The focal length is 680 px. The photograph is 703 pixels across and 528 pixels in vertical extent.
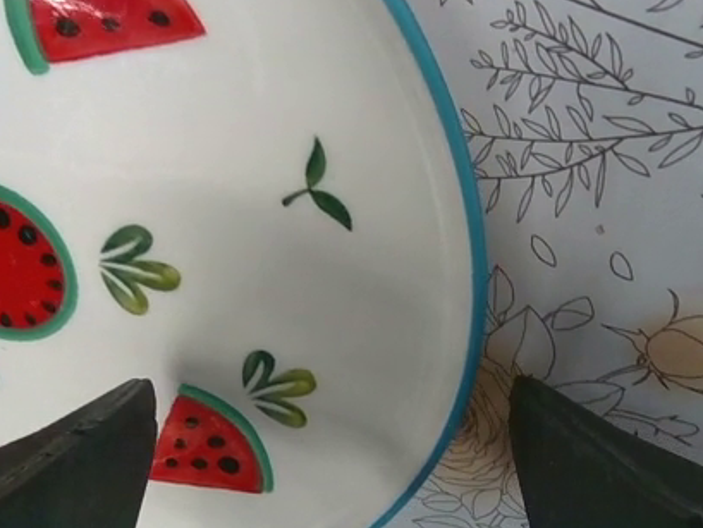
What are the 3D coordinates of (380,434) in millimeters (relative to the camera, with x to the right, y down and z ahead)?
(7, 40, 155)

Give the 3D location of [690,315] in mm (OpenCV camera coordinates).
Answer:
(65, 10, 129)

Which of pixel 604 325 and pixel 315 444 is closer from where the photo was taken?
pixel 604 325

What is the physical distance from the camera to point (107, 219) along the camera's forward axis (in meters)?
0.141

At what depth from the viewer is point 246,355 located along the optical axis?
0.493ft

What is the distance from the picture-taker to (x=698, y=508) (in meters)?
0.077

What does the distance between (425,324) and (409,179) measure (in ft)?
0.099

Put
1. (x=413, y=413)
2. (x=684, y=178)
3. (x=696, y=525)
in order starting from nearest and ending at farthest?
(x=696, y=525) → (x=684, y=178) → (x=413, y=413)

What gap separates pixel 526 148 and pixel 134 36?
7.9cm

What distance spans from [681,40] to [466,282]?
0.188 feet

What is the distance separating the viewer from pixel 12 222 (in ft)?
0.471

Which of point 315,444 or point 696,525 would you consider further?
point 315,444

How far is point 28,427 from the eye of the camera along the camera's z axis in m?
0.169

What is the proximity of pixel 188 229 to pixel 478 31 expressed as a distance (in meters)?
0.070

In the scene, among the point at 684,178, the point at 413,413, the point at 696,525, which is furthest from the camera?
the point at 413,413

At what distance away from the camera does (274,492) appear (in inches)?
6.49

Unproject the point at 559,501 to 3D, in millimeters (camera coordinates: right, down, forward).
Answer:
(36, 41, 115)

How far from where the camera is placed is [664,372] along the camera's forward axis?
0.134 m

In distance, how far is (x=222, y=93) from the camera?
128 mm

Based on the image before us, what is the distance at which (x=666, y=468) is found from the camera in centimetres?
9.2

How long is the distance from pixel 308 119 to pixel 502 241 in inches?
1.89

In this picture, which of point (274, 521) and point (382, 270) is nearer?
point (382, 270)
